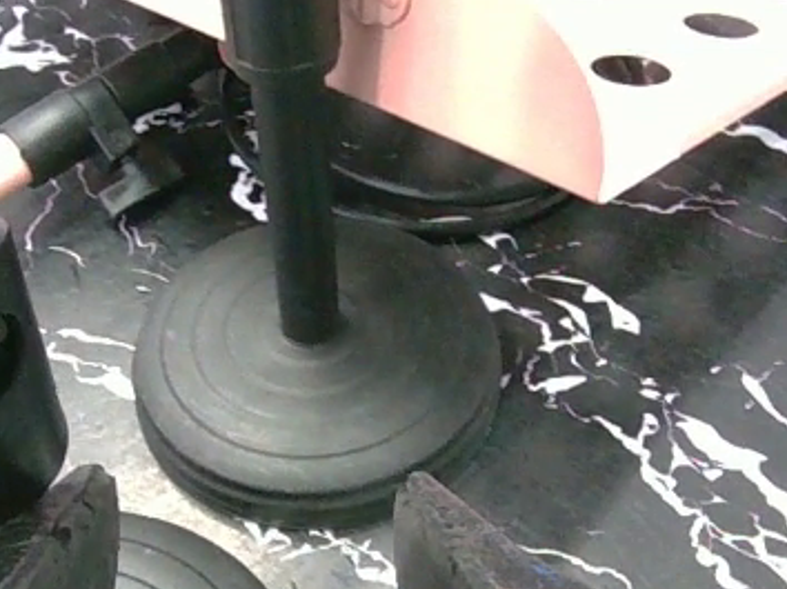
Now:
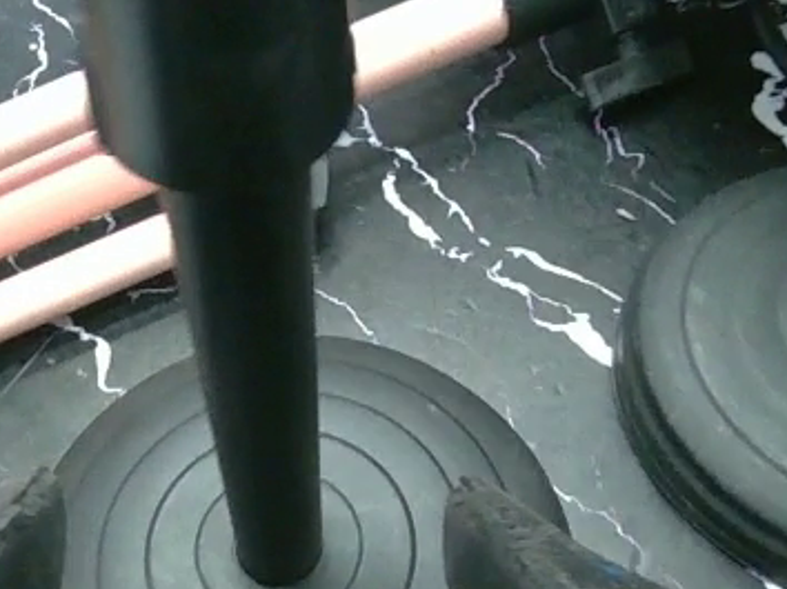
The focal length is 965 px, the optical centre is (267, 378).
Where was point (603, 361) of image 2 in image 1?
[129, 397]
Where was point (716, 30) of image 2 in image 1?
[211, 141]
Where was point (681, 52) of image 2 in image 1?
[171, 164]
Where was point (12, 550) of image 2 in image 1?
on the gripper
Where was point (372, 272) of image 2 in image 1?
out of view
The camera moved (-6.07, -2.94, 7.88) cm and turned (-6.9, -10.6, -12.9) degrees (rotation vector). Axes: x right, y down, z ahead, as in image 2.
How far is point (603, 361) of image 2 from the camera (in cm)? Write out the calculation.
In image 1: (129, 397)
Lens distortion: small
Corrected for the turn = (129, 397) rotated by (6.9, 10.6, 12.9) degrees = (319, 270)
Shift in x = 319 - 603 = -284 px
Pixels from centre = 319 - 267 = 52 px
Depth = (focal length * move right - pixels from centre * move ahead) / shift = (965 * (-6.07) - 52 * 7.88) / (-284) = (-5857.55 - 409.76) / (-284) = -6267.31 / (-284) = 22.1 cm
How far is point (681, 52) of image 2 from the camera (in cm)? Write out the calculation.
In image 1: (171, 164)
Lens distortion: small
Corrected for the turn = (171, 164) rotated by (6.9, 10.6, 12.9) degrees = (414, 41)
Shift in x = 414 - 681 = -267 px
Pixels from centre = 414 - 267 = 147 px
Depth = (focal length * move right - pixels from centre * move ahead) / shift = (965 * (-6.07) - 147 * 7.88) / (-267) = (-5857.55 - 1158.36) / (-267) = -7015.91 / (-267) = 26.3 cm
